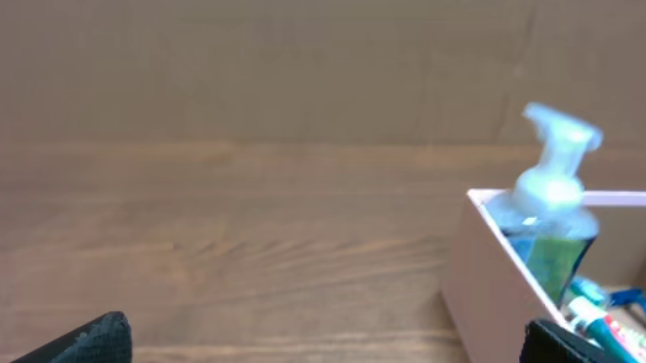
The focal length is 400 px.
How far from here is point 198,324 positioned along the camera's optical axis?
12.10 inches

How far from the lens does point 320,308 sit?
327 millimetres

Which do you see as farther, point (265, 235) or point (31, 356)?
point (265, 235)

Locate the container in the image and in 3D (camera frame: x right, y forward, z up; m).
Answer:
[482, 291], at (0.109, 0.268, -0.075)

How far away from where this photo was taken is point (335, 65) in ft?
1.857

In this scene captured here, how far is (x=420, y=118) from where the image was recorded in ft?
2.038

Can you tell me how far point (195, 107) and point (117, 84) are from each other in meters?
0.103

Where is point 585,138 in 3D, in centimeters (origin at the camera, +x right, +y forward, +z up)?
(16.1, 24.1, 2.6)

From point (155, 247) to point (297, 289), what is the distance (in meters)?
0.148

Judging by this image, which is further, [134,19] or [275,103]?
[275,103]

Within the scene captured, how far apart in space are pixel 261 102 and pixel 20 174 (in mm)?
315

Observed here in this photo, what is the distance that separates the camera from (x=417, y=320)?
1.054 ft

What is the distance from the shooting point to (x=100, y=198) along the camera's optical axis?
455mm

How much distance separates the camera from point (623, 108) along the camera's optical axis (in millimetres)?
654

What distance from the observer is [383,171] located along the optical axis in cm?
54.9

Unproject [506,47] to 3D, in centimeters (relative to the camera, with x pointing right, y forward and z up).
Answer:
(26.8, 58.1, 19.6)

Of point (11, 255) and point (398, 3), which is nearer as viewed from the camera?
point (11, 255)

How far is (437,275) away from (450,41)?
356 mm
